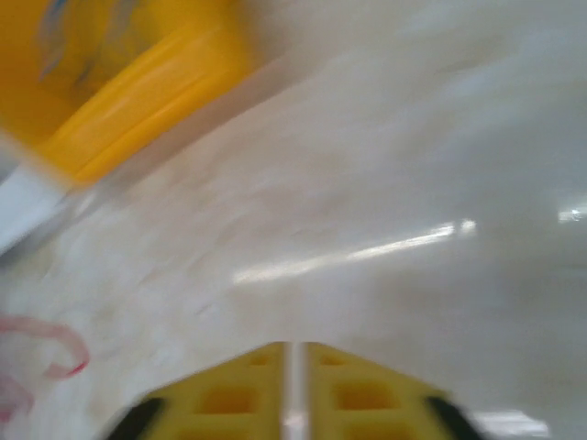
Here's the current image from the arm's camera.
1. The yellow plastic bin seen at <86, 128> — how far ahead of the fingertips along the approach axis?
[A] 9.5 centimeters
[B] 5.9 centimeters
A
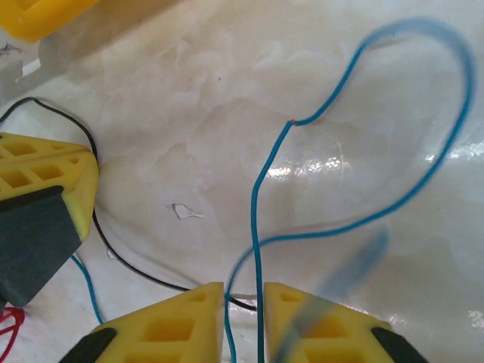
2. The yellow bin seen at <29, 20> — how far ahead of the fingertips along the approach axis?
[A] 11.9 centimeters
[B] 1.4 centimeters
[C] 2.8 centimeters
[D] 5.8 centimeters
D
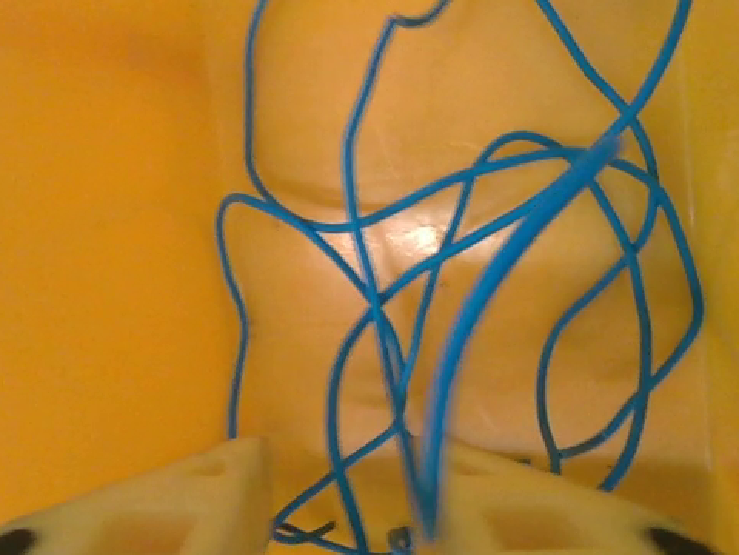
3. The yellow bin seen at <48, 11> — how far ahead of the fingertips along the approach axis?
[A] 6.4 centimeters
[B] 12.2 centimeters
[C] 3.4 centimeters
C
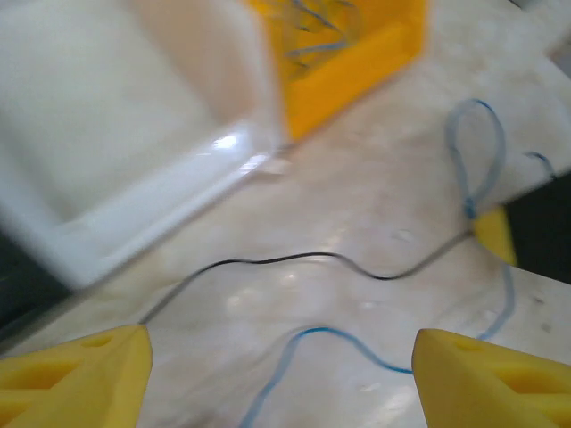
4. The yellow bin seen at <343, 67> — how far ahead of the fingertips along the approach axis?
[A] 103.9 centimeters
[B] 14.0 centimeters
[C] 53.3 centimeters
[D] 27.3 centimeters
B
